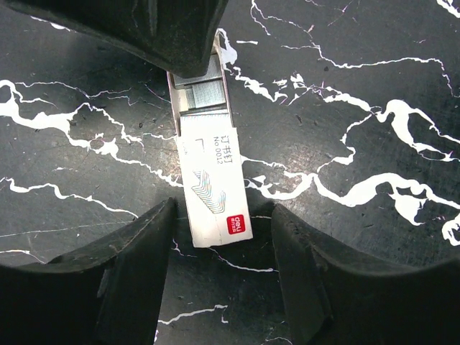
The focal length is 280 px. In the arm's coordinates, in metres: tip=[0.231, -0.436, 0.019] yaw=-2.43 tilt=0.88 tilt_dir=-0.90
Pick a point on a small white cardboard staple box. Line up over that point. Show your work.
Small white cardboard staple box: pixel (208, 146)
Going straight down, the gripper lands at: (221, 210)
Gap right in the picture ~ -0.007 m
Gap up in the picture ~ 0.031 m
Picture right, in the arm's axes = (cos(yaw), sin(yaw)) = (cos(-2.43), sin(-2.43)) = (-0.757, -0.653)
Picture up, in the arm's axes = (-sin(yaw), cos(yaw)) = (0.653, -0.757)
Move = gap right * picture right + gap up * picture up = -0.007 * (-0.757, -0.653) + 0.031 * (0.653, -0.757) = (0.026, -0.019) m
Goal = tip + move = (0.231, -0.436) + (0.026, -0.019) = (0.257, -0.455) m
Distance to move = sqrt(0.026**2 + (-0.019)**2) = 0.032 m
Lined up before the move (within 0.02 m)? 0.032 >= 0.02, so no
